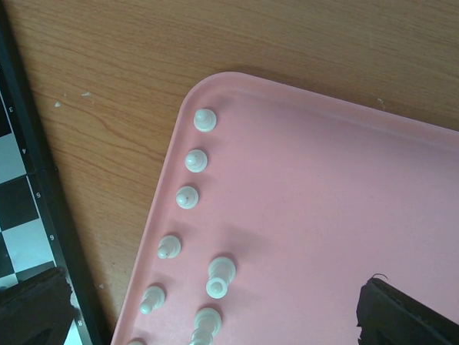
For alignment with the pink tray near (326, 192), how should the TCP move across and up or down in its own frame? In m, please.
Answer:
0.073 metres right, then 0.022 metres down
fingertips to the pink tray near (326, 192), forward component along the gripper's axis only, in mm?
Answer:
111 millimetres
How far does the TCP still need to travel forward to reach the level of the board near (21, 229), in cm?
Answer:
10.6 centimetres
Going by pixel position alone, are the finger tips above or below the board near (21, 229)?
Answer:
below
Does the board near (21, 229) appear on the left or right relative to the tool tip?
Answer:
left
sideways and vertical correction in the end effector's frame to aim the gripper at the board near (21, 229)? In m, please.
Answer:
0.141 metres left, then 0.050 metres down
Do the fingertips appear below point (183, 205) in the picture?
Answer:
yes
